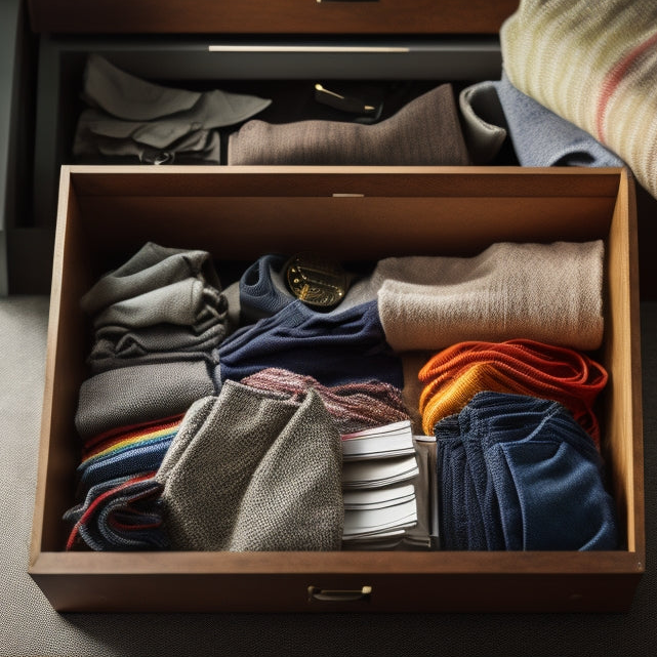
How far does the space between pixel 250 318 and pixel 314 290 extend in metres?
0.09

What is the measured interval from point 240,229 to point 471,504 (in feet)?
1.63

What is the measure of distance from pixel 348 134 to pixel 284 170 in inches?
7.5

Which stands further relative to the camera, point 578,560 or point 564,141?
point 564,141

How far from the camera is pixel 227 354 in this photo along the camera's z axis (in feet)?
4.58

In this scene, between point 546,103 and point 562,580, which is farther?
point 546,103

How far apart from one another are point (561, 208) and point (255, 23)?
1.85 feet

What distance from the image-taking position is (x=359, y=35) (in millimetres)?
1700

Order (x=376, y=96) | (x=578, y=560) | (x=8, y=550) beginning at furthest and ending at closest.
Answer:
(x=376, y=96), (x=8, y=550), (x=578, y=560)

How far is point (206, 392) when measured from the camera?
4.42ft

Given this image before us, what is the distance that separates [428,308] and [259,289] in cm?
23

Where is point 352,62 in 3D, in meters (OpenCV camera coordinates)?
(0.04, -0.41, 1.67)

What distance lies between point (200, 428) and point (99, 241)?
0.38 meters

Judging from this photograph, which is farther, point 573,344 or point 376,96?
point 376,96

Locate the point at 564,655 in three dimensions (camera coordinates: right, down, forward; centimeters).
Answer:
(28, 39, 130)

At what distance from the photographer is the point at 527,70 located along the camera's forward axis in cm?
149

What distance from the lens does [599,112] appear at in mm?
1397

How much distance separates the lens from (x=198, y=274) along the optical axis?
144cm

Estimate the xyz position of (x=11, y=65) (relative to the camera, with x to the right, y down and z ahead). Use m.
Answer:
(-0.47, -0.39, 1.62)

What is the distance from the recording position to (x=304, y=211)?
1.45m

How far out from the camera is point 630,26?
1.42 metres

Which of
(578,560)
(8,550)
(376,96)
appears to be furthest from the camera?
(376,96)

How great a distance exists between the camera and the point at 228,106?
5.49ft
